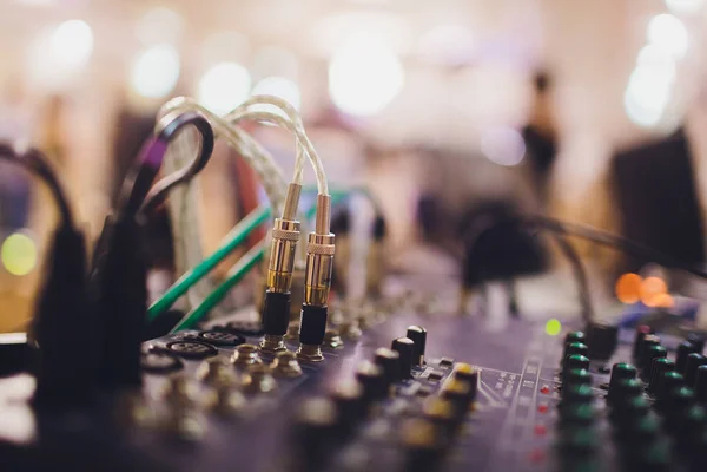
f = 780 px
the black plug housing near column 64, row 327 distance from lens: 27 centimeters.
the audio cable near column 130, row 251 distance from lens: 29 centimeters.
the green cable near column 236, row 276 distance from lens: 41 centimeters.
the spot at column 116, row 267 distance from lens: 28 centimeters.
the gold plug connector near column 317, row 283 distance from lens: 34 centimeters.
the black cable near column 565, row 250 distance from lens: 55 centimeters.
